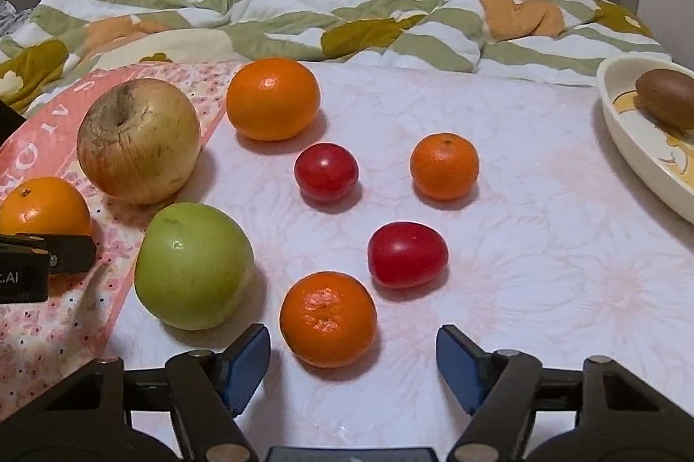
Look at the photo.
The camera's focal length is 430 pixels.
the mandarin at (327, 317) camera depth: 14.9 cm.
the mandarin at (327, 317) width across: 3.6 cm.
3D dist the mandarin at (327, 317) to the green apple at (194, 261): 5.3 cm.
